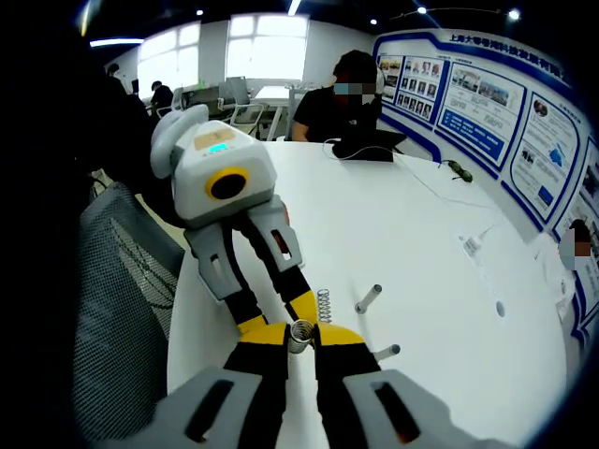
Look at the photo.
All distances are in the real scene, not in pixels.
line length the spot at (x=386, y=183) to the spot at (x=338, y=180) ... 144 millimeters
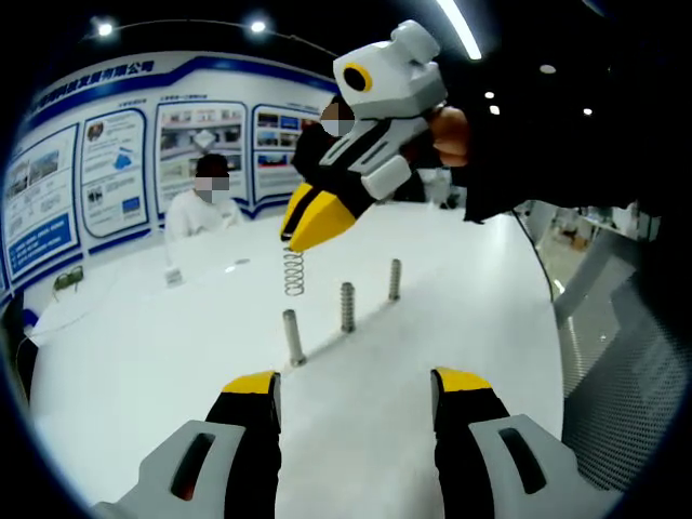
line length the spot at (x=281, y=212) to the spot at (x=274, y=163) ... 565 millimeters
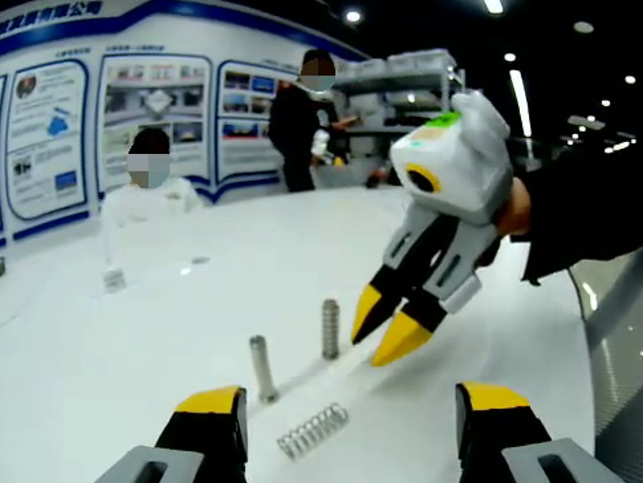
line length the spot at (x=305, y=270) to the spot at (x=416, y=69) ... 2419 millimeters
